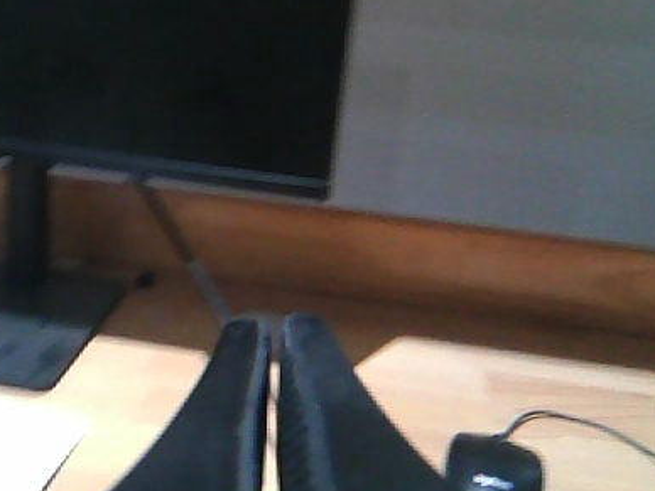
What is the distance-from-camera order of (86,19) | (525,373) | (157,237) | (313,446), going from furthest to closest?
1. (157,237)
2. (525,373)
3. (86,19)
4. (313,446)

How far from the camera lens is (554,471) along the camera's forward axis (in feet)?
1.94

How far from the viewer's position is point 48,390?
1.986 feet

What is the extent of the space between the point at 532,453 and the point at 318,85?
10.79 inches

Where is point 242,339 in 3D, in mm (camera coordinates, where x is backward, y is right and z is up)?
(-109, -11, -12)

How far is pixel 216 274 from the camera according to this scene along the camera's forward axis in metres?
0.80

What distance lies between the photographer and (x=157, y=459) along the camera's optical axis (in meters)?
0.08

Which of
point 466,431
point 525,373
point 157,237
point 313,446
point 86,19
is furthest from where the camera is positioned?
point 157,237

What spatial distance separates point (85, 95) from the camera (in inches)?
22.63

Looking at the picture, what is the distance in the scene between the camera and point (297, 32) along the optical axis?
54.4 centimetres

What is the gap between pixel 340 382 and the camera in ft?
0.32

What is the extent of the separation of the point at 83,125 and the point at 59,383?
0.19m

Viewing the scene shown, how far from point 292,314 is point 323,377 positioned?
654 mm

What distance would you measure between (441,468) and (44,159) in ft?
1.15

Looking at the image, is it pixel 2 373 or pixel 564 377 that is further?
pixel 564 377

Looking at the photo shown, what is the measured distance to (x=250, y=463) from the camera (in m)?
0.08

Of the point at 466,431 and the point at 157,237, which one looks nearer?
the point at 466,431

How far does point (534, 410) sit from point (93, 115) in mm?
391

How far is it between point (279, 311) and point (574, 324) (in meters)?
0.27

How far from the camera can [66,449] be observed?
54.8cm

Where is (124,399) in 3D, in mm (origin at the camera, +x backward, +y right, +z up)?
(-609, -147, -111)

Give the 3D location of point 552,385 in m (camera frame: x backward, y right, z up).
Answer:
(-0.688, 0.176, -0.109)
